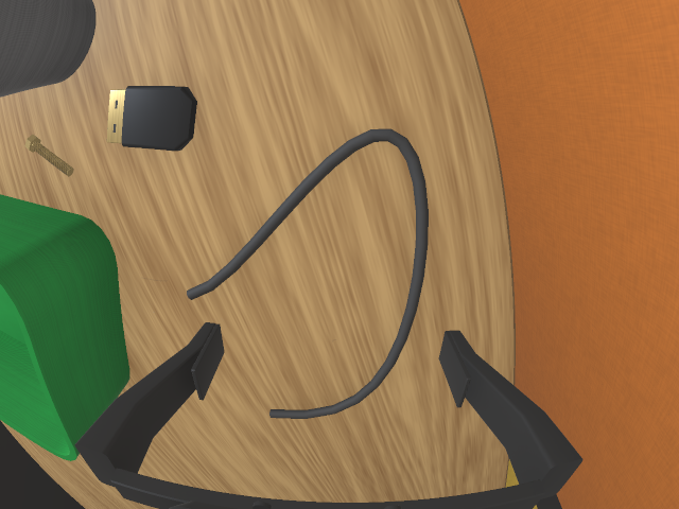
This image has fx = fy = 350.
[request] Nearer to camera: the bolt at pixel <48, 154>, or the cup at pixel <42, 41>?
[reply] the cup
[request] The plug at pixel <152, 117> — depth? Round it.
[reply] 14 centimeters
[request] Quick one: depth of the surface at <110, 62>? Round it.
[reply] 14 centimeters
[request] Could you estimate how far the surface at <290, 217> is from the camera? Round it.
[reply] 17 centimeters
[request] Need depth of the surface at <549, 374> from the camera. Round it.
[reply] 79 centimeters
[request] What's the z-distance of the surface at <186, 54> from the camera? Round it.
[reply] 14 centimeters
